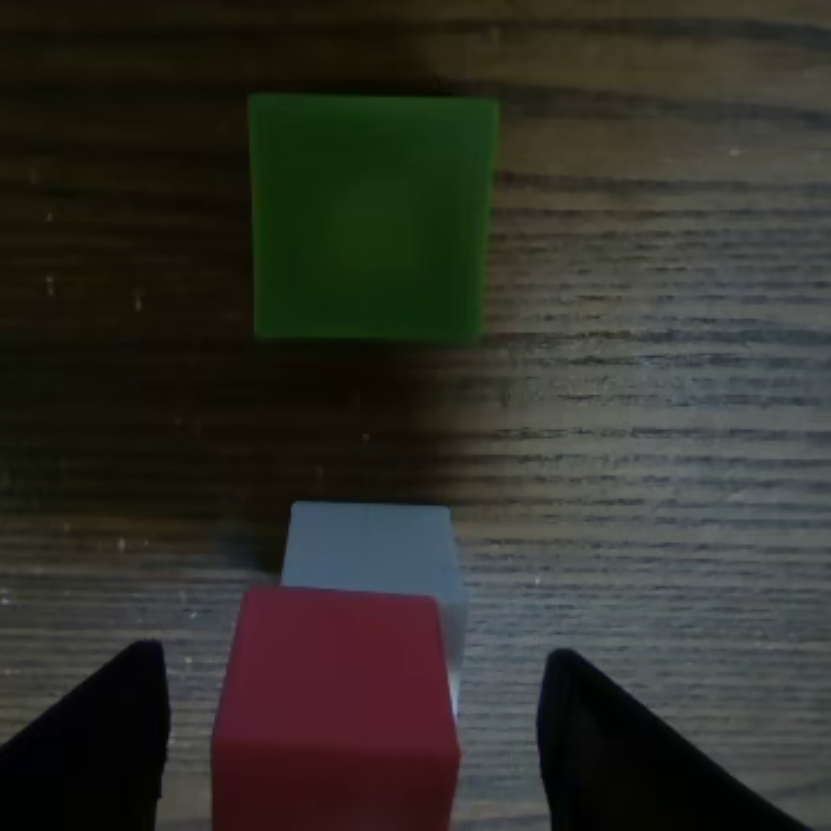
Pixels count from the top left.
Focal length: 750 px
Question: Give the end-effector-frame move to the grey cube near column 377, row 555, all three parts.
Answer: 0.004 m to the right, 0.008 m up, 0.019 m forward

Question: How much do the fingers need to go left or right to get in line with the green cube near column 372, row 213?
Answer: 0.002 m to the right

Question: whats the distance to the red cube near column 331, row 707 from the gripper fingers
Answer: 0.018 m

